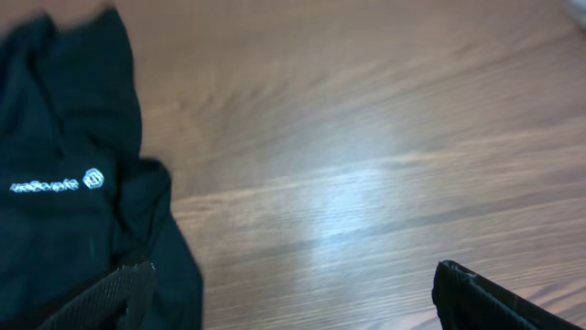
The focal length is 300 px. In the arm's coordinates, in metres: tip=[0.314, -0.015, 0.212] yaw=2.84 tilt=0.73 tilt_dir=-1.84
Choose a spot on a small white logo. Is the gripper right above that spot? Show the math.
Small white logo: pixel (92, 178)
Spot straight below the gripper: (298, 255)
Offset right in the picture ≈ -0.207 m
Offset up in the picture ≈ 0.072 m
Picture right, in the arm's axes = (cos(yaw), sin(yaw)) = (cos(2.84), sin(2.84)) = (-0.955, 0.297)
Picture up, in the arm's axes = (-sin(yaw), cos(yaw)) = (-0.297, -0.955)
Move = offset right × picture right + offset up × picture up = -0.207 × (-0.955, 0.297) + 0.072 × (-0.297, -0.955) = (0.176, -0.130) m
New position = tip + move = (0.314, -0.015) + (0.176, -0.130) = (0.490, -0.145) m
Distance to move = √(0.176² + (-0.130)²) = 0.219 m
Lined up (within 0.02 m)? 0.219 ≥ 0.02, so no
